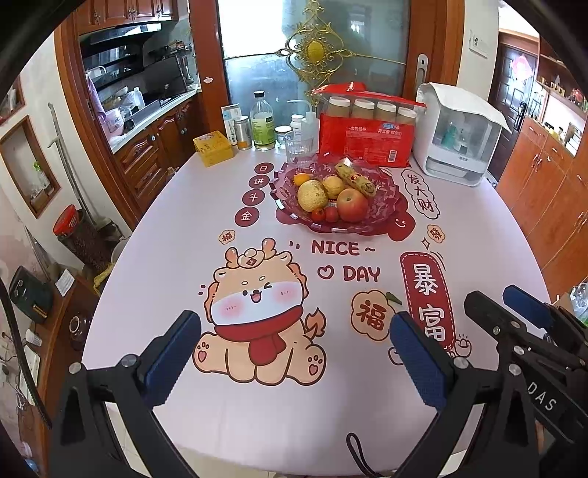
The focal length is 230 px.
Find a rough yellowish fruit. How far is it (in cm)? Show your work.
Location: (311, 196)
Opposite edges: (298, 203), (324, 190)
Size in pixels = √((324 − 298)² + (203 − 190)²) = 29 px
True size ≈ 5.8 cm
Depth = focal length × true size / size in pixels = 230 × 5.8 / 29 = 46.0 cm
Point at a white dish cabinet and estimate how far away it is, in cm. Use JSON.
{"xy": [461, 136], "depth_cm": 45.4}
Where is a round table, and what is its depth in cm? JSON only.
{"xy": [154, 265], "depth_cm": 40.8}
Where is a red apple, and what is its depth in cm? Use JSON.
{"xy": [352, 204], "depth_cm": 41.9}
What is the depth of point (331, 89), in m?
0.46
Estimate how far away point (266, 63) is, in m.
0.53
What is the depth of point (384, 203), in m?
0.44
